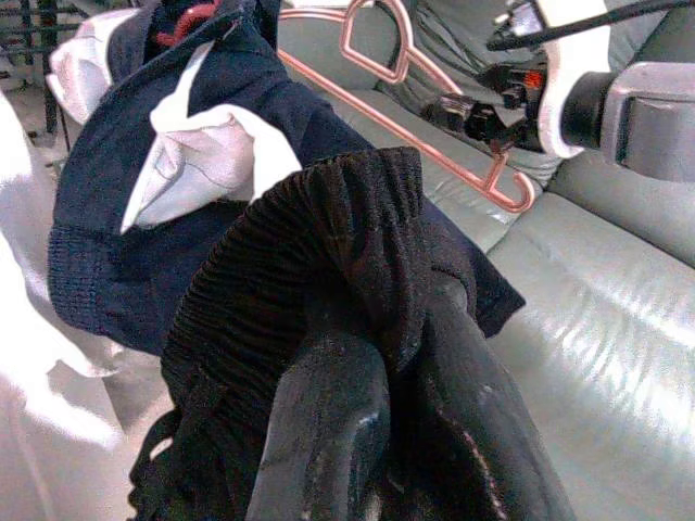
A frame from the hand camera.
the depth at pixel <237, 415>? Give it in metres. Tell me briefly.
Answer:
Along the camera's viewing axis, pixel <237, 415> is 0.109 meters out.
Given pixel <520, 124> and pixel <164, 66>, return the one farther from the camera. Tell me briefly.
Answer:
Checking pixel <520, 124> against pixel <164, 66>, the farther from the camera turns out to be pixel <520, 124>.
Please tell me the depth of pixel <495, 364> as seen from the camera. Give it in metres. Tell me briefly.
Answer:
Pixel <495, 364> lies at roughly 0.061 meters from the camera.
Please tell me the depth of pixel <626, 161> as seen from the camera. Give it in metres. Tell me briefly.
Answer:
The camera sees pixel <626, 161> at a depth of 0.267 meters.
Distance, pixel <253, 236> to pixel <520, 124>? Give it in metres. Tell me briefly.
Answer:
The vector from pixel <253, 236> to pixel <520, 124> has a length of 0.269 meters.
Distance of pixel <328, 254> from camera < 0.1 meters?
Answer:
Yes
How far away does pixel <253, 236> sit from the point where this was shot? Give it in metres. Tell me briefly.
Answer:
The z-distance from the camera to pixel <253, 236> is 0.095 meters.
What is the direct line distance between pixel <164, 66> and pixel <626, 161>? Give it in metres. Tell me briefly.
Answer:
The vector from pixel <164, 66> to pixel <626, 161> has a length of 0.279 meters.
